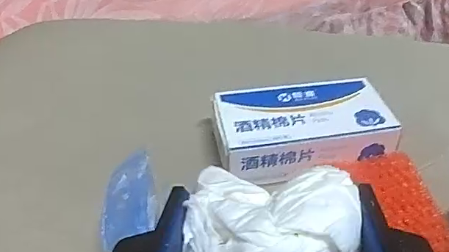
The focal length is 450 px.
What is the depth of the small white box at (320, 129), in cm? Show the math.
True span ≈ 10.5 cm
Endpoints: (217, 140), (398, 121)
Apparent span = √((398 - 217)² + (140 - 121)²) = 182 px
Distance from the camera = focal length × true span / apparent span = 450 × 10.5 / 182 = 26.0 cm
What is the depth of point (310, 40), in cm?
38.5
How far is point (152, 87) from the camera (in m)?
0.320
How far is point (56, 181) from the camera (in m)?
0.236
